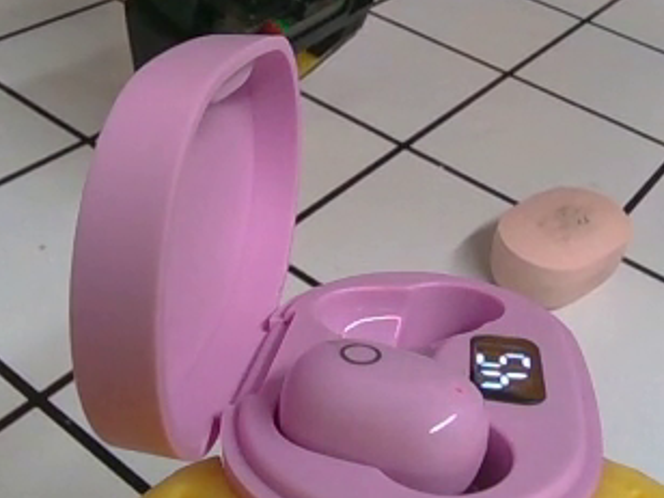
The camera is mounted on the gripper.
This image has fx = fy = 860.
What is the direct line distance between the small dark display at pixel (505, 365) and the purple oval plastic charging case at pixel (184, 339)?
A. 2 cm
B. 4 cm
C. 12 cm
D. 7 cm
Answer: B. 4 cm
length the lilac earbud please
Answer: 2 cm
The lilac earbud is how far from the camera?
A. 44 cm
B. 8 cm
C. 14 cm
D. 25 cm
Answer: B. 8 cm
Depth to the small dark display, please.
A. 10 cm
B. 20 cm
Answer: A. 10 cm
